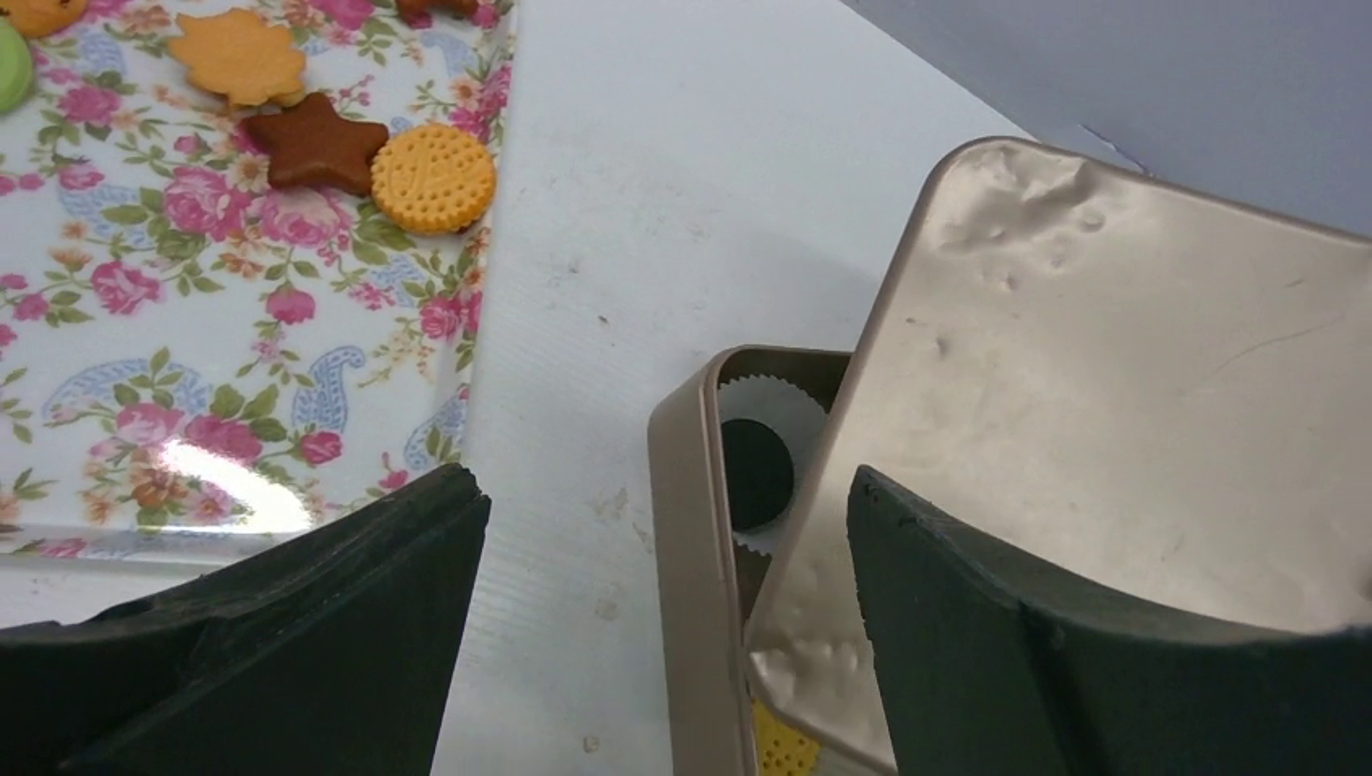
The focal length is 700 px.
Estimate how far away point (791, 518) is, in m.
0.203
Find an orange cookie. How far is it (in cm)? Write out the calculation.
Position in the image: (436, 165)
Opposite edges: (372, 178), (495, 178)
Size in the image = 495 - 372 = 123 px
True size ≈ 4.7 cm
Depth = focal length × true size / size in the image = 700 × 4.7 / 123 = 26.7 cm
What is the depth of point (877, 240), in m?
0.398
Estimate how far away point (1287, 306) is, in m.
0.191
